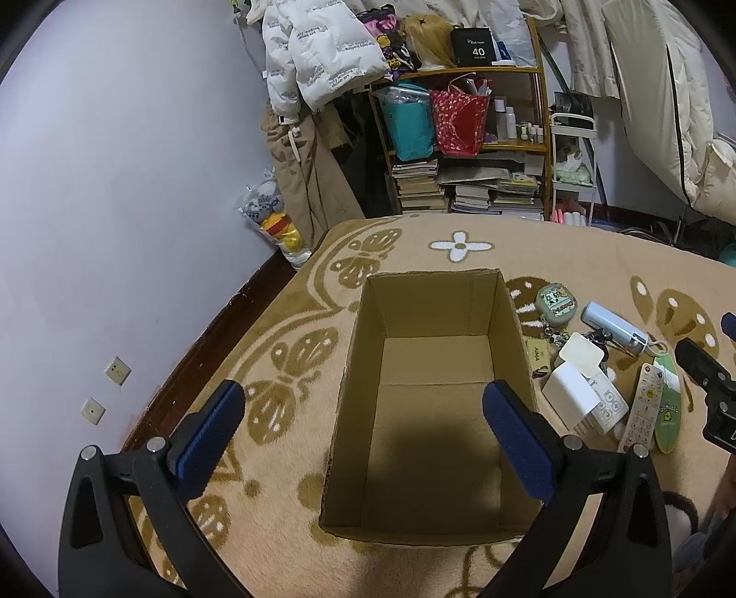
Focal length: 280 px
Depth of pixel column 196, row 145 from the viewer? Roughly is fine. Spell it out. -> Eighty-nine centimetres.
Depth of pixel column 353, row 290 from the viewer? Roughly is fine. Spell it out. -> Forty-eight centimetres.
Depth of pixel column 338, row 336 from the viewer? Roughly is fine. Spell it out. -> Forty-one centimetres.
